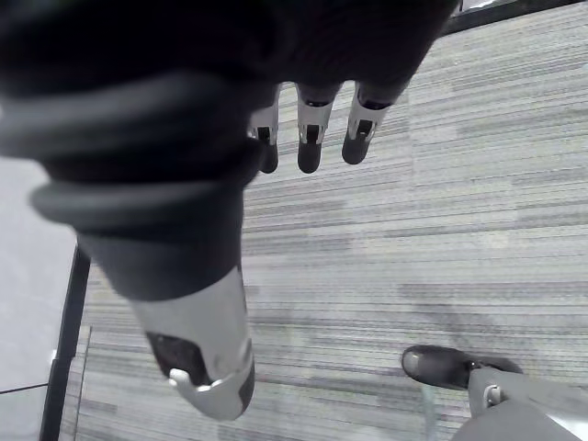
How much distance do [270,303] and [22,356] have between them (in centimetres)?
69.4

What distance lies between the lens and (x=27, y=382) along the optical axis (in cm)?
73.5

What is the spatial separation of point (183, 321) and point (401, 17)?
7.4 centimetres

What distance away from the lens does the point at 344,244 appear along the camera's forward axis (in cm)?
65.5

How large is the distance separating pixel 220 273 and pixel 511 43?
2.965 ft

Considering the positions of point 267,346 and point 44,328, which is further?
point 44,328

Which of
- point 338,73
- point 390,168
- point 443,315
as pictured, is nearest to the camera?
point 338,73

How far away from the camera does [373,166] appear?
0.68 m

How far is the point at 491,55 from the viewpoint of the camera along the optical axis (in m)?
0.65

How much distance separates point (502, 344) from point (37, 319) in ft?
3.73

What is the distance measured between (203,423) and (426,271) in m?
0.63

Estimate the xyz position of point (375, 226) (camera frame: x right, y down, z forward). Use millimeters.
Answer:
(205, -9, 640)

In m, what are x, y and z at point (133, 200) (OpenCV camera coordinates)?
(-0.023, -0.004, 0.042)

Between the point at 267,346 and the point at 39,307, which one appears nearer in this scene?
the point at 267,346

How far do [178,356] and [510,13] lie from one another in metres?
0.98

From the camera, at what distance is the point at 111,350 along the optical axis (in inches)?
33.27

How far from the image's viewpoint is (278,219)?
739mm

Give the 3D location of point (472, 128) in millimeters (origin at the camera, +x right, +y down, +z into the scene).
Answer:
(417, -228, 620)

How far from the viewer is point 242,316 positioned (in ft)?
0.24

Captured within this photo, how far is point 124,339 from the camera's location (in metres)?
0.83

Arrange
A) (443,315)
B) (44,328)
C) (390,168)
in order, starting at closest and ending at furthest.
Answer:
(443,315) → (390,168) → (44,328)

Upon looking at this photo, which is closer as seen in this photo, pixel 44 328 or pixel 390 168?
pixel 390 168

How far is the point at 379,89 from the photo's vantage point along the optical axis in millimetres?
92
